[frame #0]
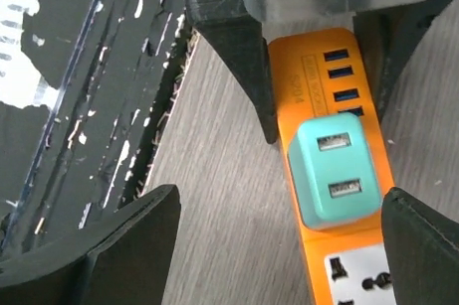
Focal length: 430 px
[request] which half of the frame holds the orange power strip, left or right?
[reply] right
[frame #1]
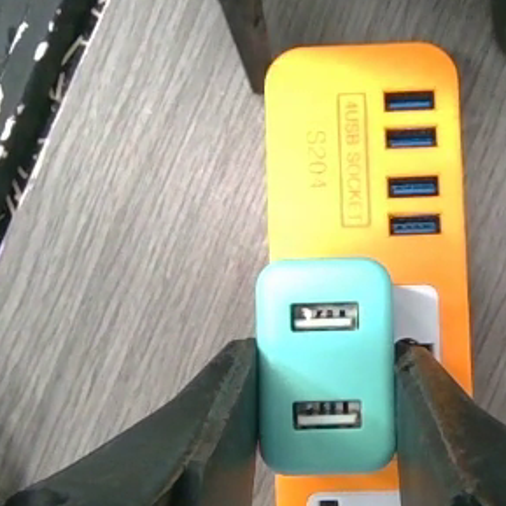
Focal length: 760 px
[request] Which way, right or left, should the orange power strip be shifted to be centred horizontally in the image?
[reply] left
